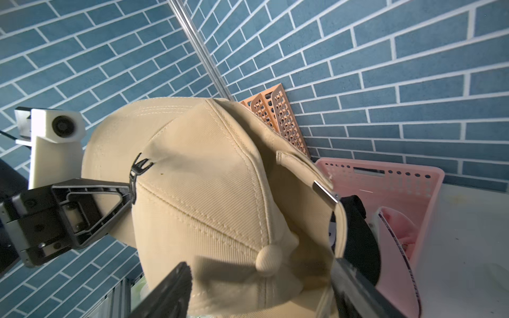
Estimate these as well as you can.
Suppose the picture is rotated 270 degrees counterclockwise. Is the pink basket at (x=402, y=187) then in the bottom or top half?
Answer: Bottom.
Which image half, right or left, should the arm drop a lid in so it is on the other side from the part of the pink basket at (x=402, y=187)?
Answer: Left.
